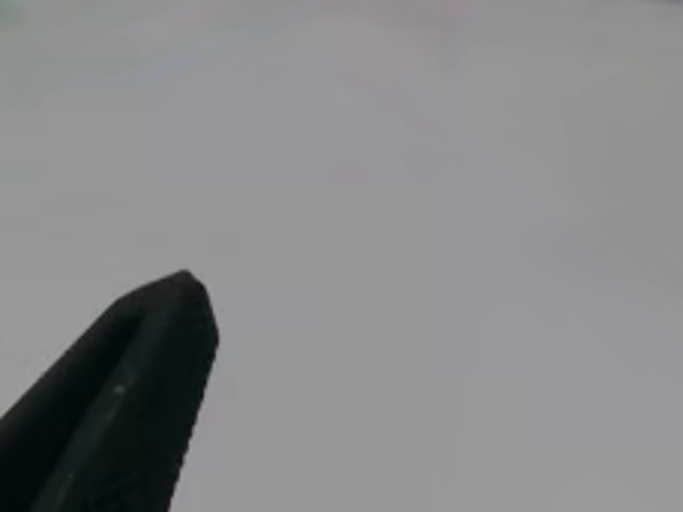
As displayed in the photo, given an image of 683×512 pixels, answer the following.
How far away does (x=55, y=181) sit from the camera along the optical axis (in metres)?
0.389

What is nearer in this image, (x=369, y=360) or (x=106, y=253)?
(x=369, y=360)

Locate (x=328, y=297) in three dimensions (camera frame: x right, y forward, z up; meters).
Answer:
(-0.003, 0.336, -0.015)

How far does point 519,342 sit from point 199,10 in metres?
0.263

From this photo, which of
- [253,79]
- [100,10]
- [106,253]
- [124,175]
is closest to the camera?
[106,253]

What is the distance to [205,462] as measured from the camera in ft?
0.925

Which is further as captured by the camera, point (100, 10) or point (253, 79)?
point (100, 10)

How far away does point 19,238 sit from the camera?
1.188ft

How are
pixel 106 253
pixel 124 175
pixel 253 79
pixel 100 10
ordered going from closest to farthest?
pixel 106 253, pixel 124 175, pixel 253 79, pixel 100 10

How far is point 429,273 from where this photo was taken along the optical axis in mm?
345

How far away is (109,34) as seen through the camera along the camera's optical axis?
1.569 feet

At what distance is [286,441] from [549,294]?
109 millimetres

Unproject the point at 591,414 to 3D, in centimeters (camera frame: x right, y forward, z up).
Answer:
(7.7, 29.1, -4.9)

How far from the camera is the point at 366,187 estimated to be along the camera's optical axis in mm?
386

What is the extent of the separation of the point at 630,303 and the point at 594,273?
0.064 ft

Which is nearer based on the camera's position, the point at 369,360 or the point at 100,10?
the point at 369,360

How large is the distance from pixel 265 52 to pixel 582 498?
0.907 ft

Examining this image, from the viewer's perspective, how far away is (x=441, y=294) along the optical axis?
0.337 m

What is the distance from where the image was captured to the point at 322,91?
0.440m

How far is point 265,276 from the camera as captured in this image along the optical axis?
34.5 centimetres

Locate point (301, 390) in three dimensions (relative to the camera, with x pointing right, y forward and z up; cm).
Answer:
(-1.1, 30.3, -4.2)

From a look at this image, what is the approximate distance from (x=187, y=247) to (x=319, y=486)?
116mm

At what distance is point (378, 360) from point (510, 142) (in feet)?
0.457
